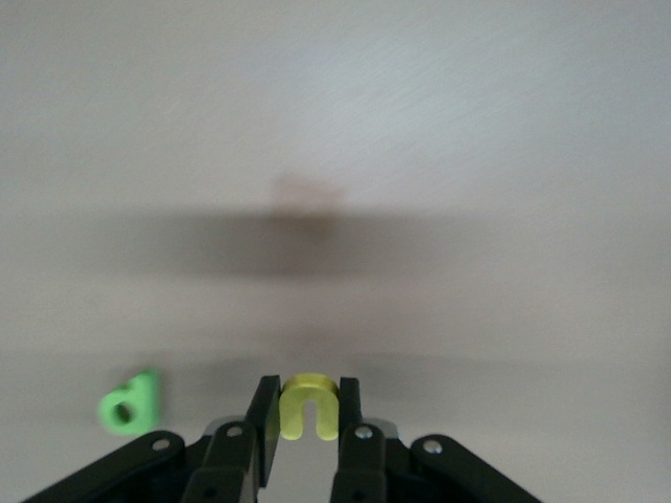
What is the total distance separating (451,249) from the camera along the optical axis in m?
0.182

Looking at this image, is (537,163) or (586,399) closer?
(537,163)

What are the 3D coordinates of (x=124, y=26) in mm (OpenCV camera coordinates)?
(-89, -95, 168)

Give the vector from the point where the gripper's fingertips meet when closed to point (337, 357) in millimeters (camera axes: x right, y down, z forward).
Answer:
(10, -10, 30)

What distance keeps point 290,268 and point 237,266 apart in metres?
0.025

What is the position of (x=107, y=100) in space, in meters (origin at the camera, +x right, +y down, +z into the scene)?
(-0.100, -0.066, 0.174)

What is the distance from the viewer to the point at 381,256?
0.184m

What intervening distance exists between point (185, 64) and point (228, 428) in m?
0.144

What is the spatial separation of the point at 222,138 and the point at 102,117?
54 mm

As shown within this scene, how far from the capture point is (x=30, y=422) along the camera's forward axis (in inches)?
8.15

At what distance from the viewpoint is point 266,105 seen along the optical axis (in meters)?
0.172

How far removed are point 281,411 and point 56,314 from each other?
125 mm

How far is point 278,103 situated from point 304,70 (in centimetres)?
1.7

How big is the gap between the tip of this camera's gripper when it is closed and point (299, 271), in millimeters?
56

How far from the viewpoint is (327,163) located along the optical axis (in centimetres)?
17.6

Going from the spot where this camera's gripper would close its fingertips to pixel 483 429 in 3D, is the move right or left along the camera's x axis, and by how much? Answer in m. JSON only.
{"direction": "right", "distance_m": 0.083}

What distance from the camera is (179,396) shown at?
0.201 m

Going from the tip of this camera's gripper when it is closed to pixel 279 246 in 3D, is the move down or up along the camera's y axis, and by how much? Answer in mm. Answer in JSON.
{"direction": "up", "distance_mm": 63}

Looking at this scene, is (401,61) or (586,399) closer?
(401,61)

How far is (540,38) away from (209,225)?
0.527 ft

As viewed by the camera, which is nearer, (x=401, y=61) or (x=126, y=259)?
(x=401, y=61)

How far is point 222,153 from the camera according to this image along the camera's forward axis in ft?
0.580

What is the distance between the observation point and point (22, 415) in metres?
0.206

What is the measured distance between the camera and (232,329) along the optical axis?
19.3 cm

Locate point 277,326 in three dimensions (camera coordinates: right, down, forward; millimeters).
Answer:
(-29, 35, 192)
